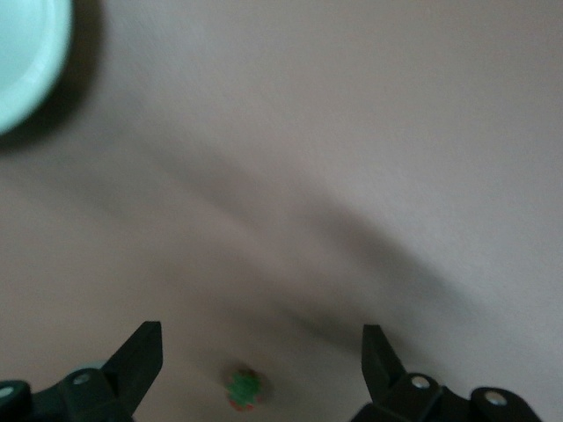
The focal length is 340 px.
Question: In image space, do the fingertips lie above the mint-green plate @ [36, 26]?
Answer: No.

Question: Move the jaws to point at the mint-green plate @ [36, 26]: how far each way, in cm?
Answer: The sideways and vertical offset from the gripper's axis to the mint-green plate is 15.8 centimeters left and 18.3 centimeters up.

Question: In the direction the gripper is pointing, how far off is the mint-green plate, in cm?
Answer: The mint-green plate lies ahead of the gripper tips, along the gripper axis, by 8.2 centimeters.

